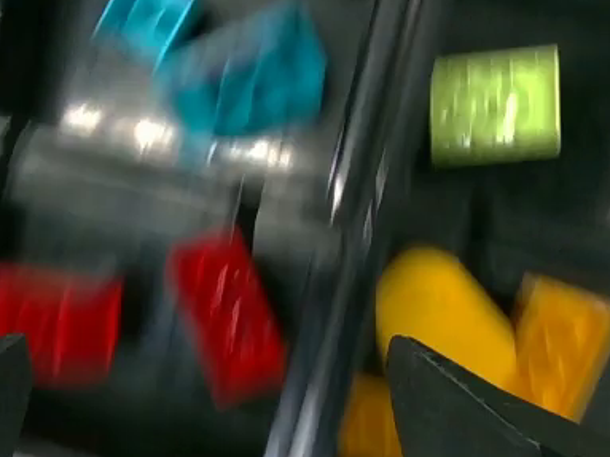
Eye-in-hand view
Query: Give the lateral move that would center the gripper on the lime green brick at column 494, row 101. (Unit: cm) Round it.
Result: 11 cm to the right.
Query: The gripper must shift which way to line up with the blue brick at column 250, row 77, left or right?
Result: Right.
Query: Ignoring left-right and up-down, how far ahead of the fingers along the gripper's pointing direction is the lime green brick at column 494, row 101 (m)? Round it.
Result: 0.13 m.
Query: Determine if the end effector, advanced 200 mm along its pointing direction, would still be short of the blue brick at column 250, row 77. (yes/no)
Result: No.
